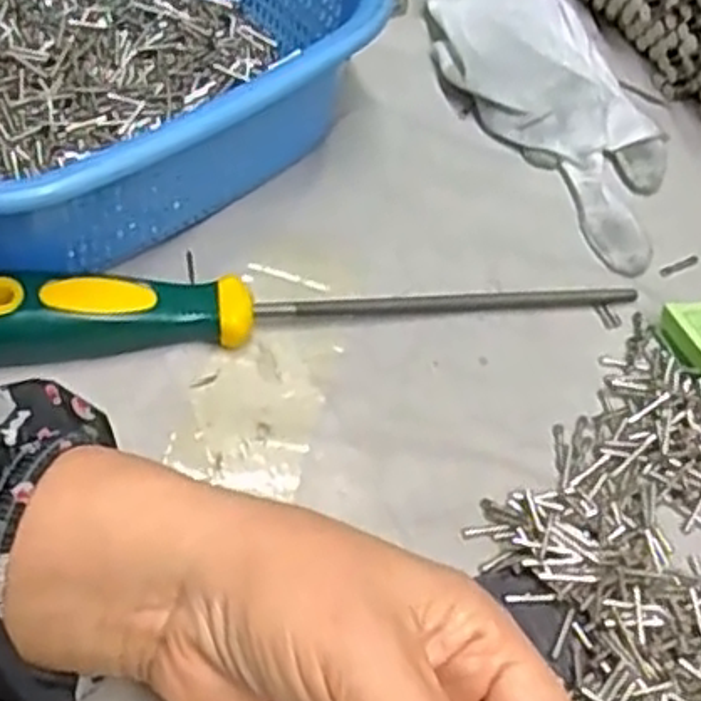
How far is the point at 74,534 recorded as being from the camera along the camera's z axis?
0.238 m

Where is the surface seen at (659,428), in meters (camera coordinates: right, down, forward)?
(0.106, 0.027, 0.341)

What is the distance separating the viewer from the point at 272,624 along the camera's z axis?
0.713ft

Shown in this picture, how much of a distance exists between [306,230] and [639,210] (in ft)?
0.450

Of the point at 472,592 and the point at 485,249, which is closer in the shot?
the point at 472,592

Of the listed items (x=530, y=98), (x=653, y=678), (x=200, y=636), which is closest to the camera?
(x=200, y=636)

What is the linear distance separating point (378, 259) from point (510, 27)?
149 mm

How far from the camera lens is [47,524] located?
0.240 metres

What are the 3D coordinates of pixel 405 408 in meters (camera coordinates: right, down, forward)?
(0.019, 0.020, 0.344)

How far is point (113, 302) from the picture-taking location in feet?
1.098

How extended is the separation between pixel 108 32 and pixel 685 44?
252 millimetres

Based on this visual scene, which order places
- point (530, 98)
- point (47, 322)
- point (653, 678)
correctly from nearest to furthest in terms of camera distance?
point (653, 678), point (47, 322), point (530, 98)

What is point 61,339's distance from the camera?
1.087ft

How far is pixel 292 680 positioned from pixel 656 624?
13.6cm

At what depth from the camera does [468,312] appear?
14.59 inches

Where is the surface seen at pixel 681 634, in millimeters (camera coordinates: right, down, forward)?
(99, 85, 300)

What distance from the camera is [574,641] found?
30.0 cm

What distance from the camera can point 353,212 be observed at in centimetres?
39.2

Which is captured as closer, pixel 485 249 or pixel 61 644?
pixel 61 644

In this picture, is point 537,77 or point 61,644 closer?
point 61,644

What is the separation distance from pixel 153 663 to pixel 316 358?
0.467 ft

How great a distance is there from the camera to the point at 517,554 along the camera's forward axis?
314 millimetres

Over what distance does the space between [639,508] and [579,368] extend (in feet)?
0.191
